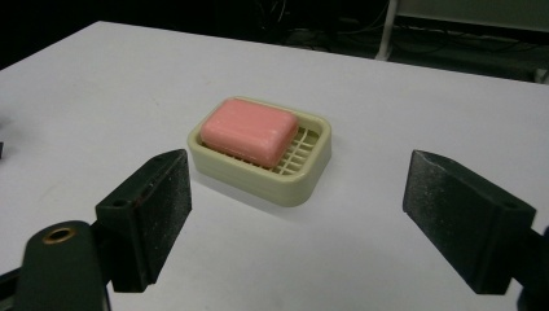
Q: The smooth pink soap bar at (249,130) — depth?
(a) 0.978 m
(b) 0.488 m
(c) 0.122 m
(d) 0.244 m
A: (d) 0.244 m
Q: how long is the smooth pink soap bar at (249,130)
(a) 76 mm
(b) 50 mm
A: (a) 76 mm
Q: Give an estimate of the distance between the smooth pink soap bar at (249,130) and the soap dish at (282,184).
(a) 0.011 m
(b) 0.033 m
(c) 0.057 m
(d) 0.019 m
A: (c) 0.057 m
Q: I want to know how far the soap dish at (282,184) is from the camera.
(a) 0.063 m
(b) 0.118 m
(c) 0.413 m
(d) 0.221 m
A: (d) 0.221 m
